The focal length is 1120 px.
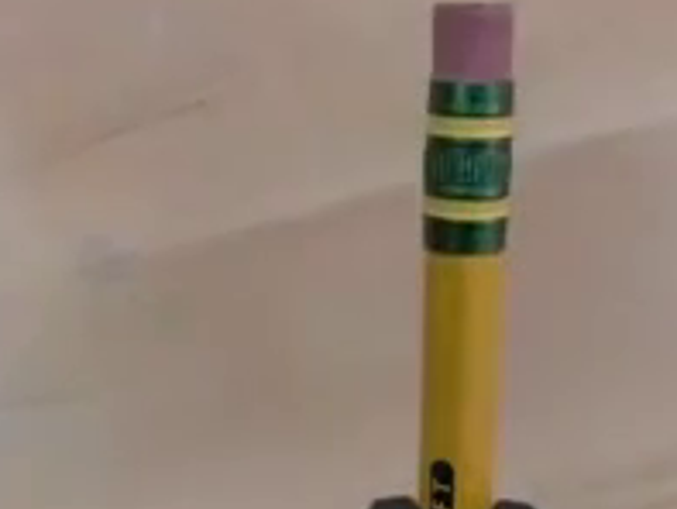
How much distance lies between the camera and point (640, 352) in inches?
6.19

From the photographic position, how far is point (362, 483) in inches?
6.27

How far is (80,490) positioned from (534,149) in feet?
0.262

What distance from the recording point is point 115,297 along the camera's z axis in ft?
0.508

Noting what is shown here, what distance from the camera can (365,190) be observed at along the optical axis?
0.505 ft

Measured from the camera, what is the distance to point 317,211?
0.505ft

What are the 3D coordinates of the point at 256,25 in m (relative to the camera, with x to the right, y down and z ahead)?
(-0.011, -0.030, 0.151)

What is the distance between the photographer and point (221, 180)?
0.503 feet

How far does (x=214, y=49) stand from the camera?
0.495ft

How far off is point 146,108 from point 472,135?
0.067 meters

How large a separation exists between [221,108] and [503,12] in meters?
0.062

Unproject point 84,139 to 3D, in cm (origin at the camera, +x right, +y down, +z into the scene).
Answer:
(-3.4, -1.5, 15.2)

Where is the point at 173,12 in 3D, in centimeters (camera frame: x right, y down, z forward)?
(-2.1, -3.1, 15.0)

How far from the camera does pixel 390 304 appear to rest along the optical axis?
156mm

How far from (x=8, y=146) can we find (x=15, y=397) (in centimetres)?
3.5

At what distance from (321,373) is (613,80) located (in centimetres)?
5.6

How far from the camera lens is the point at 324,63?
15.2 centimetres

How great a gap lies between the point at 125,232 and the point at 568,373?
65 millimetres
